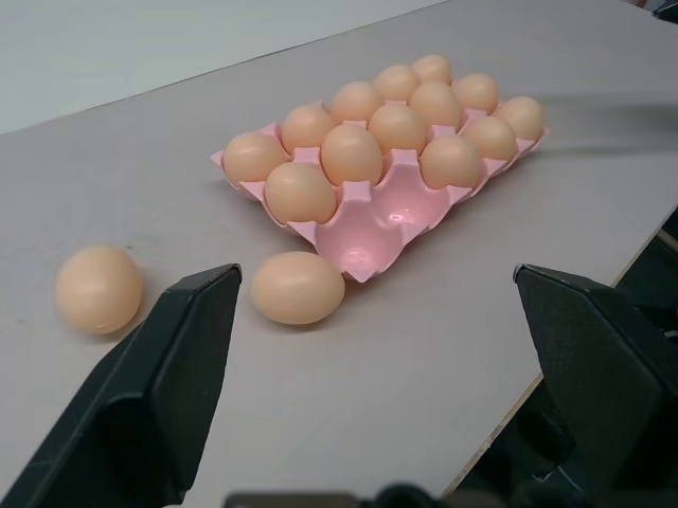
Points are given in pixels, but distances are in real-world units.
The straight-line distance between the spot at column 227, row 84 and the spot at column 287, row 236 is 0.206 metres.
Between the spot at column 126, row 166 and the spot at column 132, row 262, the one closer to the camera is the spot at column 132, row 262.
Between the spot at column 227, row 84 and the spot at column 16, row 336, the one closer to the camera is the spot at column 16, row 336.
The depth of the spot at column 287, row 236 is 0.267 metres.
The depth of the spot at column 306, row 175 is 0.239 metres.
distance from the spot at column 306, row 175 to the spot at column 16, row 336 is roughly 0.171 metres
The direct distance between the spot at column 126, row 166 and the spot at column 132, row 262 works out to 0.120 metres.
